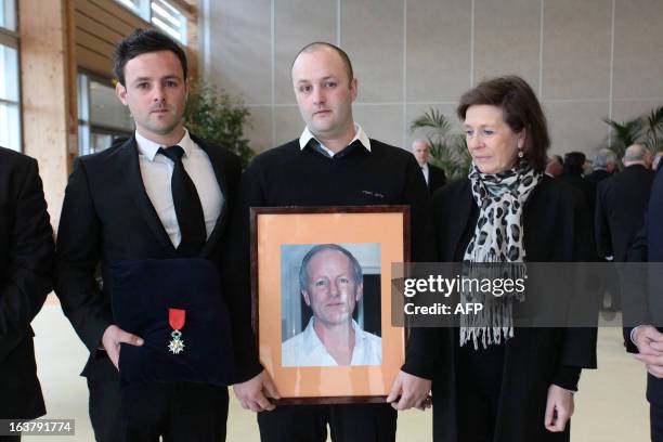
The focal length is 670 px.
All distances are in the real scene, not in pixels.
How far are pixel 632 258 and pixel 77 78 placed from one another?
8325 millimetres

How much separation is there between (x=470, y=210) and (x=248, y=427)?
2461mm

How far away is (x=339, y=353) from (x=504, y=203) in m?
0.68

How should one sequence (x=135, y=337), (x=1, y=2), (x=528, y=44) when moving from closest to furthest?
(x=135, y=337) < (x=1, y=2) < (x=528, y=44)

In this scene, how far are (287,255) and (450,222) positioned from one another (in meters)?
0.54

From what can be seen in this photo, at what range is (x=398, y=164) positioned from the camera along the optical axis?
6.97 feet

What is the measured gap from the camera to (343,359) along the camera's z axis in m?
2.02

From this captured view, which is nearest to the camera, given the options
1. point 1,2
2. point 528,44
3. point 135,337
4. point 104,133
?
point 135,337

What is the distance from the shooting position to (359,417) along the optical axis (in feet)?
6.79

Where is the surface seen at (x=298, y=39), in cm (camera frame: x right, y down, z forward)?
(-63, -345, 1280)

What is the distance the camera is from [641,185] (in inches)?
247

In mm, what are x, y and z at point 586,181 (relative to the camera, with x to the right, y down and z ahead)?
(2960, -459, 7805)

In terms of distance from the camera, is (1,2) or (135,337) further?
(1,2)

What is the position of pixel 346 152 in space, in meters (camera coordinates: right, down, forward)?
(0.05, -0.21, 2.10)

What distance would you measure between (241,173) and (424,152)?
6.50m

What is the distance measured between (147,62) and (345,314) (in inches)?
38.4

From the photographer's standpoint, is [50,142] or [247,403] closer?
[247,403]

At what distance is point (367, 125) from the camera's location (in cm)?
1294

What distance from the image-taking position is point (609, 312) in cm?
727

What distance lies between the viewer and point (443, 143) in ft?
40.9

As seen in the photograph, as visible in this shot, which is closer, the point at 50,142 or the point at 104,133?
the point at 50,142

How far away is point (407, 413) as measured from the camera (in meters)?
4.29

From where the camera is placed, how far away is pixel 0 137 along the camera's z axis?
7922 millimetres
